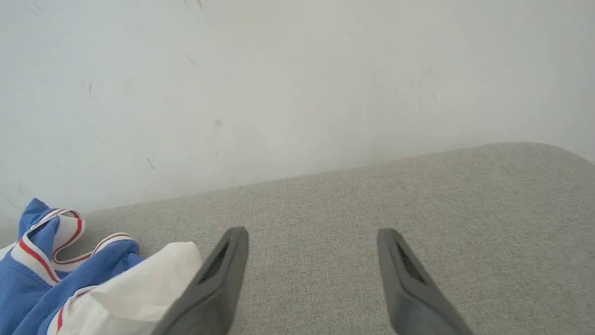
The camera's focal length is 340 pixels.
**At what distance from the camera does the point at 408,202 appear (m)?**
Looks like 0.326 metres.

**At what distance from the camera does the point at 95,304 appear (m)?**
Looks like 0.170 metres.

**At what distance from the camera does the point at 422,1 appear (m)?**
Looks like 0.422 metres.

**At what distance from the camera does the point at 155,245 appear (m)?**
Looks like 0.335 metres.

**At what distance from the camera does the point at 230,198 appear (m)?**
Looks like 0.398 metres.

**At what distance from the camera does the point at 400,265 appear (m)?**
Looks like 0.088 metres.

